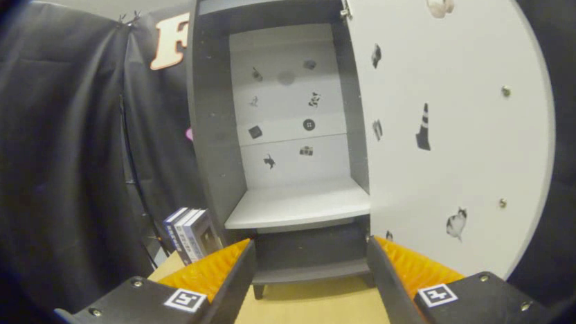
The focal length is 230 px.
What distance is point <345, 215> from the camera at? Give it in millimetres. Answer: 460 mm
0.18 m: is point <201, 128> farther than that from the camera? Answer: yes
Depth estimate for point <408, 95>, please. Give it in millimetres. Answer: 231 mm
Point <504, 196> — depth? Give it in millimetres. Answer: 105 mm
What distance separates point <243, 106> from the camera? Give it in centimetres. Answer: 69.6 cm
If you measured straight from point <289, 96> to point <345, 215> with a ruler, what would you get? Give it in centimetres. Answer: 45.1 cm
